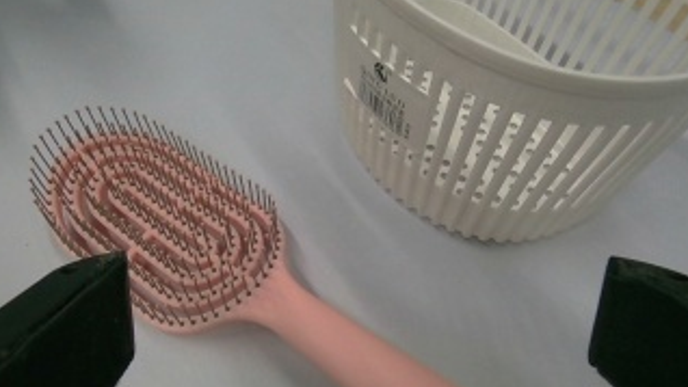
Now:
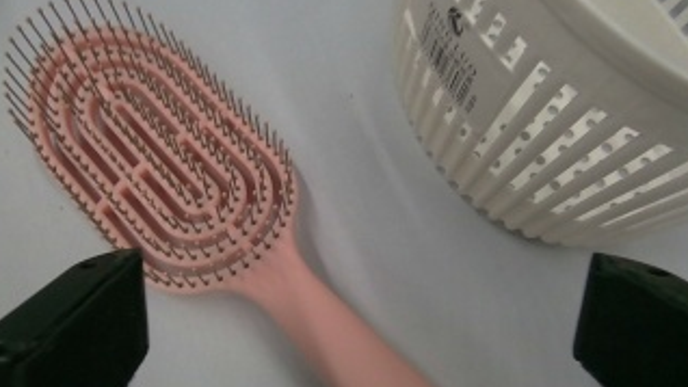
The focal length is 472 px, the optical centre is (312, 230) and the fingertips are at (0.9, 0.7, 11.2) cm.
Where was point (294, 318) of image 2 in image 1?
[296, 330]
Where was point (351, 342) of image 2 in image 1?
[349, 339]
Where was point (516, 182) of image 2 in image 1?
[456, 189]
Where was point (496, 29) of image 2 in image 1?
[409, 71]
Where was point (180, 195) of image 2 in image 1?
[184, 250]
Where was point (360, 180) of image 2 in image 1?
[334, 220]
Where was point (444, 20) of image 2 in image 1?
[373, 74]
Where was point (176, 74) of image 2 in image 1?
[169, 160]
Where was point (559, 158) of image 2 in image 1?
[479, 159]
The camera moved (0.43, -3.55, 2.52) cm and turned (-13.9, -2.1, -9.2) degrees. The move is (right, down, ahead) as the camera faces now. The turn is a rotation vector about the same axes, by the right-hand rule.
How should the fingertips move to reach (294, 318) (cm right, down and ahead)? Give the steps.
In image 1: (296, 330)
Lens distortion: small
With the camera's turn undone = (296, 330) rotated by (13.9, 2.1, 9.2) degrees = (307, 212)
Parallax in y = 212 - 318 = -106 px
Pixels from centre = 212 - 230 = -18 px
Depth = (focal length * move down - pixels from centre * move ahead) / parallax = (472 * (-3.55) - (-18) * 2.52) / (-106) = (-1675.6 - (-45.36)) / (-106) = -1630.24 / (-106) = 15.4 cm
Right of the camera = (x - centre x) * depth / focal length = (294 - 312) * 15.4 / 472 = -0.6 cm
Down from the camera = (y - centre y) * depth / focal length = (318 - 230) * 15.4 / 472 = 2.9 cm
Offset = (right, down, depth) - fingertips = (-0.6, 2.9, 15.4) - (0.9, 0.7, 11.2) = (-1.5, 2.2, 4.2) cm
If I closed now, would that point be between the fingertips? no
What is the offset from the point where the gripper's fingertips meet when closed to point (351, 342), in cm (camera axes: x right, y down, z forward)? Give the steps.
In image 1: (349, 339)
Lens distortion: small
With the camera's turn undone = (349, 339) rotated by (13.9, 2.1, 9.2) degrees = (357, 229)
Parallax in y = 229 - 342 = -113 px
Pixels from centre = 229 - 230 = -1 px
Depth = (focal length * move down - pixels from centre * move ahead) / parallax = (472 * (-3.55) - (-1) * 2.52) / (-113) = (-1675.6 - (-2.52)) / (-113) = -1673.08 / (-113) = 14.8 cm
Right of the camera = (x - centre x) * depth / focal length = (351 - 312) * 14.8 / 472 = 1.2 cm
Down from the camera = (y - centre y) * depth / focal length = (342 - 230) * 14.8 / 472 = 3.5 cm
Offset = (right, down, depth) - fingertips = (1.2, 3.5, 14.8) - (0.9, 0.7, 11.2) = (0.3, 2.8, 3.6) cm
If I closed now, would that point be between the fingertips? no
